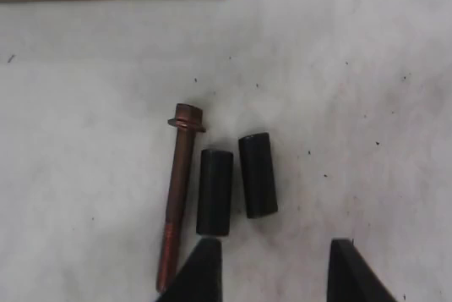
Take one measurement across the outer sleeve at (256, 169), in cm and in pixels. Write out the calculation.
Actual size ~ 4.1 cm
Edges: (252, 134), (263, 216)
Size in the image = sqrt((263 - 252)**2 + (216 - 134)**2) = 83 px
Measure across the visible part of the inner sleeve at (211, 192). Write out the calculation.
Actual size ~ 1.6 cm
Edges: (198, 191), (232, 194)
Size in the image = sqrt((232 - 198)**2 + (194 - 191)**2) = 34 px
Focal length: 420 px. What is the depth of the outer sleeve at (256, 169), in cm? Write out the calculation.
Distance from the camera = focal length * actual size / size in the image = 420 * 4.1 / 83 = 20.7 cm
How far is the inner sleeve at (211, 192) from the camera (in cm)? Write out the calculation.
Distance from the camera = focal length * actual size / size in the image = 420 * 1.6 / 34 = 19.8 cm
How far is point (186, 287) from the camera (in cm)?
9.1
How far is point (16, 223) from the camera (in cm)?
20.0
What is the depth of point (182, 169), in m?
0.20
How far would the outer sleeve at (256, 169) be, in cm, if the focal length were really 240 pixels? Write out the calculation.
Distance from the camera = focal length * actual size / size in the image = 240 * 4.1 / 83 = 11.9 cm
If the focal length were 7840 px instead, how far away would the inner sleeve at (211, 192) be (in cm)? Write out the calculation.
Distance from the camera = focal length * actual size / size in the image = 7840 * 1.6 / 34 = 368.9 cm
